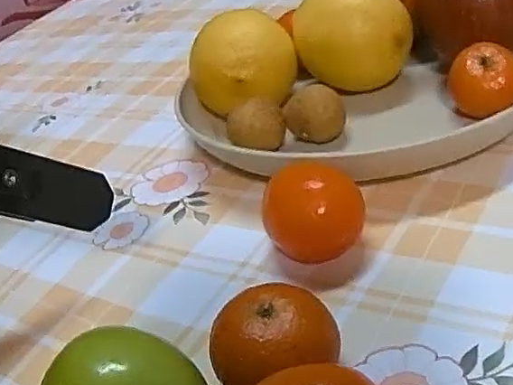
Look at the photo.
If the beige plate at pixel (482, 137) were picked up and set down at the orange at pixel (312, 212), it would have traveled across the image to the left.
For the orange at pixel (312, 212) versus the beige plate at pixel (482, 137) in the camera frame, the vertical direction is down.
